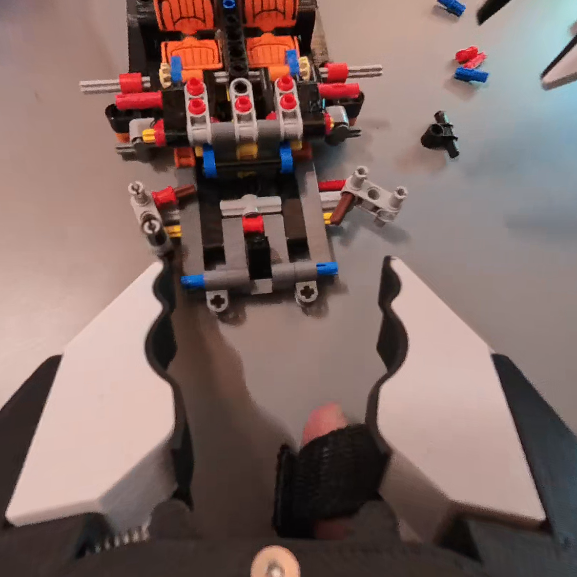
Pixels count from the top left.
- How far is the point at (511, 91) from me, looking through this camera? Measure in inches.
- Around 8.2 in.
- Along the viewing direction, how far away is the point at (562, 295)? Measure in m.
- I'd estimate 0.174 m.
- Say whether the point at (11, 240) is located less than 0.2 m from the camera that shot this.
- Yes.
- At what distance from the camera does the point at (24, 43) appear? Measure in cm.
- 17.5 cm, roughly.
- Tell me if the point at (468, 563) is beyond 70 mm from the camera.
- No.
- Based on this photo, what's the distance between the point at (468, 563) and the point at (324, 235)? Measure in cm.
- Somewhere around 11.6 cm.
